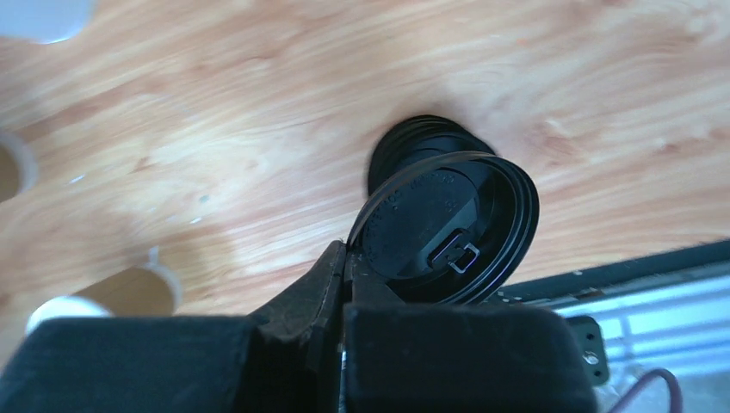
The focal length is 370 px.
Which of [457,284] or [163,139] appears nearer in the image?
[457,284]

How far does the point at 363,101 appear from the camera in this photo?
29.8 centimetres

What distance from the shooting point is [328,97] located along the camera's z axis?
0.988ft

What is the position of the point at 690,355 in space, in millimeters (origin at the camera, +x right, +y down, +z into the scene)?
(288, 132, 320)

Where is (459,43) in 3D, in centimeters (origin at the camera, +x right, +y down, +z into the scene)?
(7.3, -12.1, 27.6)

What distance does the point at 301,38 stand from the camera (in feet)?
0.954

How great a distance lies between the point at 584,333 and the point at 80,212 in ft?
1.625

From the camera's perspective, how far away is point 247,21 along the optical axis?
29.3 cm

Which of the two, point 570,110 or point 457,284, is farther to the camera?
point 570,110

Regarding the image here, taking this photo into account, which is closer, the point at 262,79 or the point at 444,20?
the point at 444,20

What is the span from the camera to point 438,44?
0.278m

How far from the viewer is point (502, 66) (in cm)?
27.6

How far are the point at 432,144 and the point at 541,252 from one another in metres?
0.141

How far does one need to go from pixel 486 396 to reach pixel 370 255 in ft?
0.411

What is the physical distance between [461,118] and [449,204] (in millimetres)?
154

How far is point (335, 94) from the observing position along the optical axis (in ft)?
0.983

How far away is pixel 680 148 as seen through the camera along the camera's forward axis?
0.275 m

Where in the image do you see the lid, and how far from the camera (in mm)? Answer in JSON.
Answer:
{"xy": [448, 227], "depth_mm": 165}
